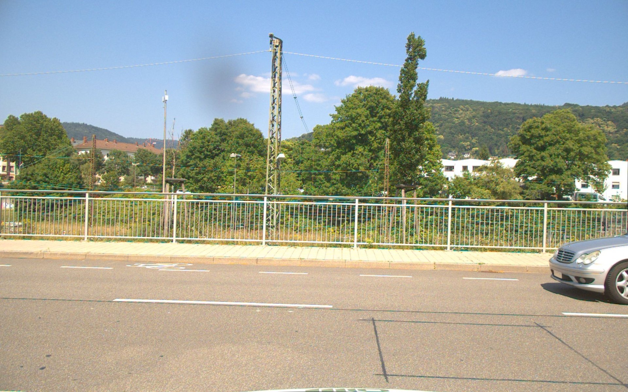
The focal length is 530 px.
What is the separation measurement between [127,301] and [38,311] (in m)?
1.07

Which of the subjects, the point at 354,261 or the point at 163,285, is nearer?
the point at 163,285

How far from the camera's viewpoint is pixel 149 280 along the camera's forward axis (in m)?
9.07

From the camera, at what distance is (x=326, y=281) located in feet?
30.8

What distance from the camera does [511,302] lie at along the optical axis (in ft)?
24.7

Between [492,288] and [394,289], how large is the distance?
5.77ft

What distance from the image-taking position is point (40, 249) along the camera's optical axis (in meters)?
12.8

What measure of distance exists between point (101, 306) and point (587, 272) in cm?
733

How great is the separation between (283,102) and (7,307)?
921 inches

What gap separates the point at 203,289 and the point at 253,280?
4.16 feet

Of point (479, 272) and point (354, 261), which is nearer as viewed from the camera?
point (479, 272)

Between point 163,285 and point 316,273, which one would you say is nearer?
point 163,285

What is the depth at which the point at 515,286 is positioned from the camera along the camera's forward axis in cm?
910

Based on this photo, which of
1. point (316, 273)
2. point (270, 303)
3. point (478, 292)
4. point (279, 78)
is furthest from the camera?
point (279, 78)

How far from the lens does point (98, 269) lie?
1035cm

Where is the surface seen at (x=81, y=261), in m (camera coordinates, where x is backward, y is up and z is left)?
(-11.71, -1.45, 5.27)

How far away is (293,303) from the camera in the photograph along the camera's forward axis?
745 cm

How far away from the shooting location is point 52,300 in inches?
285

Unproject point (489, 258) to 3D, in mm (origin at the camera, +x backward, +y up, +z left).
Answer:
(-12383, -1467, -3999)

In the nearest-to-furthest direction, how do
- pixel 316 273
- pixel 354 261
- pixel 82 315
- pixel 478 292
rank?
pixel 82 315
pixel 478 292
pixel 316 273
pixel 354 261

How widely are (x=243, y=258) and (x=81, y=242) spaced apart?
16.8ft

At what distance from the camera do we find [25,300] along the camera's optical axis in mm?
7150

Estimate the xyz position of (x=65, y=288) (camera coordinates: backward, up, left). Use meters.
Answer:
(-8.17, -1.41, 3.92)
